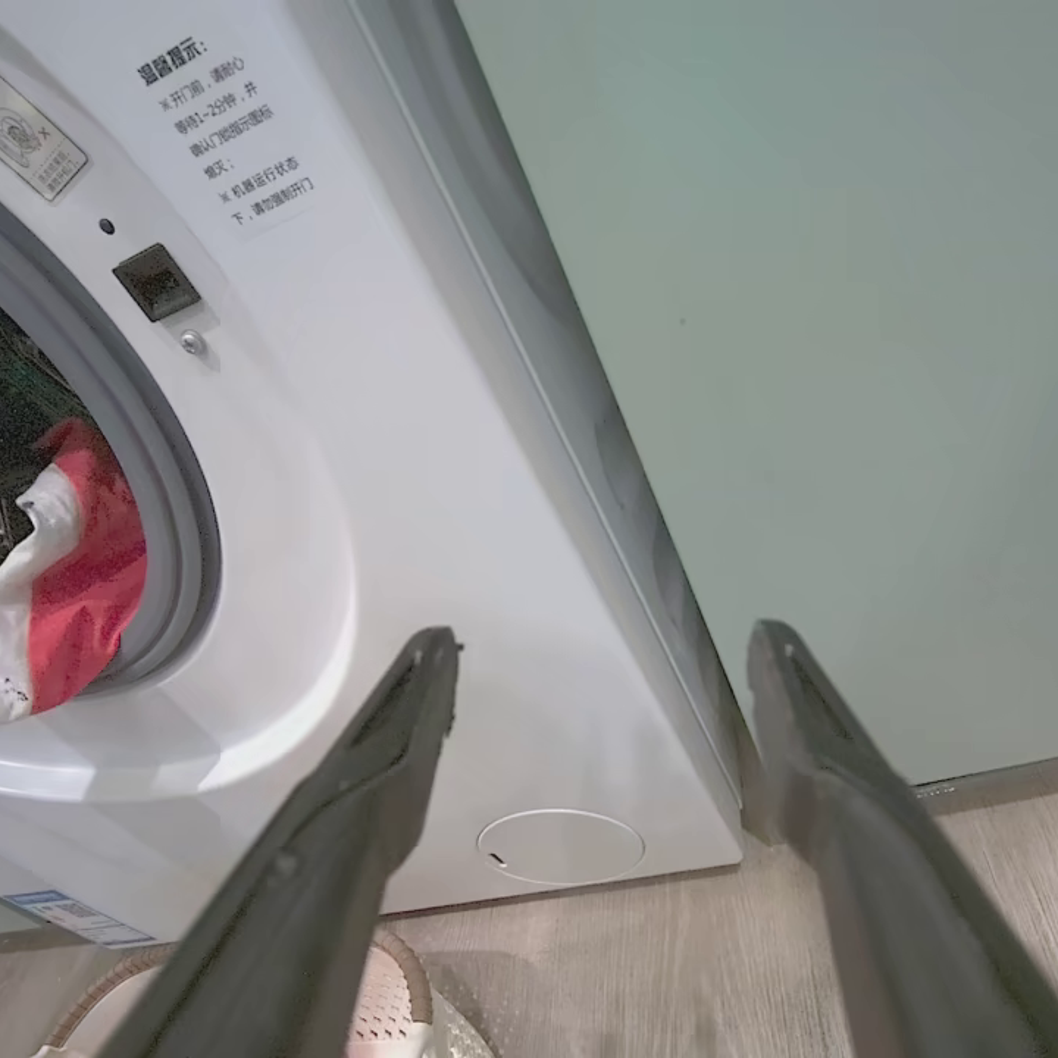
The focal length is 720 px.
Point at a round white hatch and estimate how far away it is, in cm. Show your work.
Position in the image: (560, 844)
Endpoints: (476, 847), (645, 847)
Span in the image = 645 - 476 = 169 px
Physical span ≈ 11.4 cm
Distance = focal length · physical span / span in the image = 720 · 11.4 / 169 = 48.6 cm
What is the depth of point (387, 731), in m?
0.082
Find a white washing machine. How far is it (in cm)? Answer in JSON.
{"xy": [362, 516], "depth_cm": 29.7}
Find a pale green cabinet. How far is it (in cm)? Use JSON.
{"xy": [1052, 369], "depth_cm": 25.5}
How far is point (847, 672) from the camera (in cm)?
36.5
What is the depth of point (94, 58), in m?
0.192
